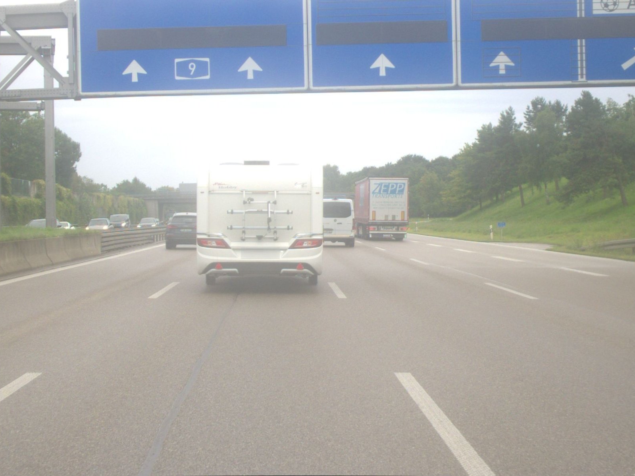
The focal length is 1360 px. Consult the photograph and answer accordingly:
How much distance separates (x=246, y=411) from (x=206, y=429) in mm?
906

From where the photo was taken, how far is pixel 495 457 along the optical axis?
8.65m

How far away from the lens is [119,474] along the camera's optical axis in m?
8.00

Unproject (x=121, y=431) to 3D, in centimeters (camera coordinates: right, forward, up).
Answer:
(-138, 954, -135)

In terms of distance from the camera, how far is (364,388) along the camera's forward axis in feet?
39.7

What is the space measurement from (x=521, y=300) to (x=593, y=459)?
16.2 m

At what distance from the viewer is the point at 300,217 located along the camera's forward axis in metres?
25.0

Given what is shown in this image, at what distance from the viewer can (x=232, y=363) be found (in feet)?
45.7

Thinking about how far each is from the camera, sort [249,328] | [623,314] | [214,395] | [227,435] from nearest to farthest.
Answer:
[227,435] → [214,395] → [249,328] → [623,314]

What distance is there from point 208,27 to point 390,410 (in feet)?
104

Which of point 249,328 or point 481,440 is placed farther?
point 249,328

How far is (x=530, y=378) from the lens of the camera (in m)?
13.0

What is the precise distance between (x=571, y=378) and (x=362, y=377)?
1953 millimetres

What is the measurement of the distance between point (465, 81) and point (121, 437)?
32.5 m

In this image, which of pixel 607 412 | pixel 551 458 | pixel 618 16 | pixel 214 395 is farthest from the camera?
pixel 618 16

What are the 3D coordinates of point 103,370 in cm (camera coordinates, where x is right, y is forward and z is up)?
(-210, 1328, -129)

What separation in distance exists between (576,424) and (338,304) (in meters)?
13.3

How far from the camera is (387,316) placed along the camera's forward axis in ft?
66.0

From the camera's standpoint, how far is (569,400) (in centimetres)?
1128

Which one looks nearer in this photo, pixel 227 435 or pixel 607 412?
pixel 227 435

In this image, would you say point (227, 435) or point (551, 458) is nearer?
point (551, 458)

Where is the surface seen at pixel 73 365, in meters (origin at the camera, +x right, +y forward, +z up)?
(-2.46, 13.68, -1.28)

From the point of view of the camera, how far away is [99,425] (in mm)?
9937
